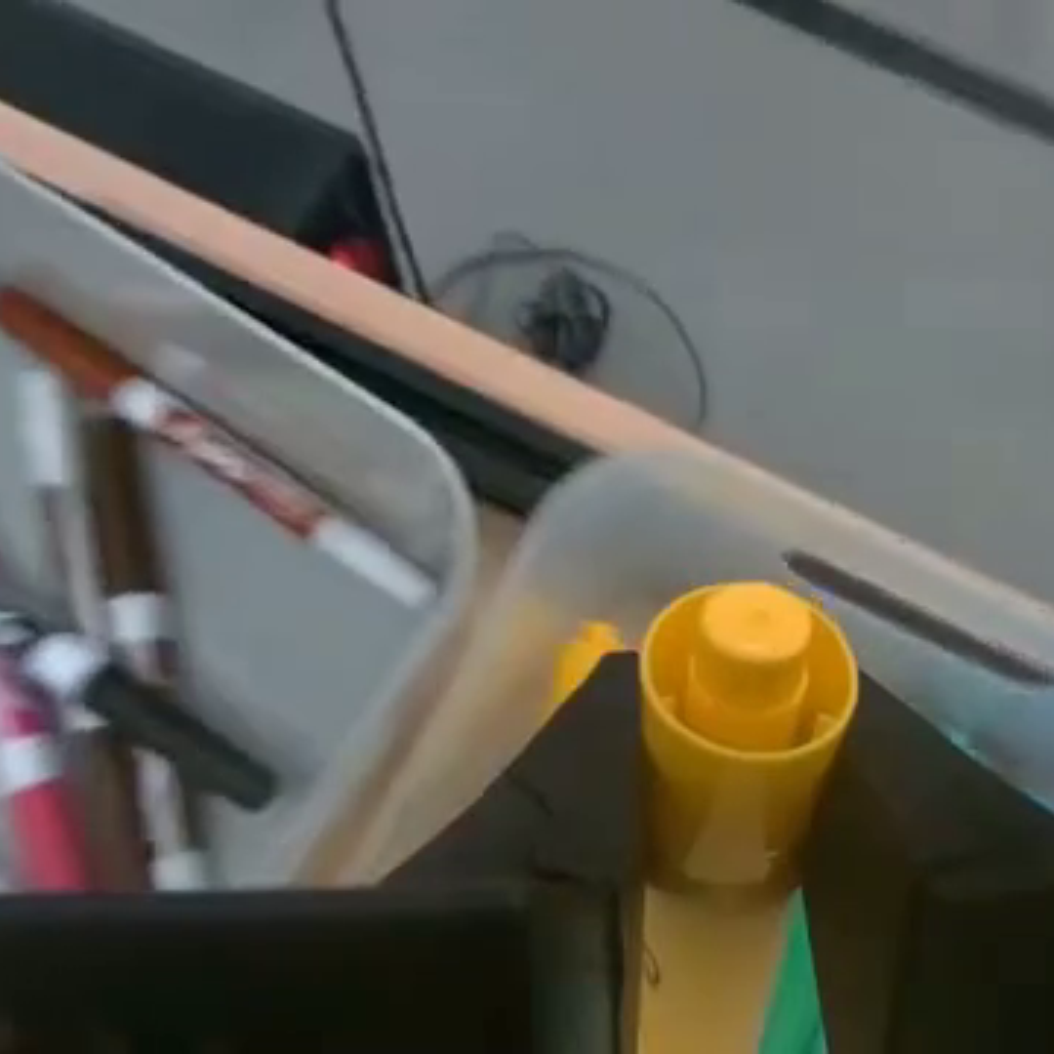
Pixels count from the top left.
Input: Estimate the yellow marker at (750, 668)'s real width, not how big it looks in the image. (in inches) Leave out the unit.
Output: 0.6
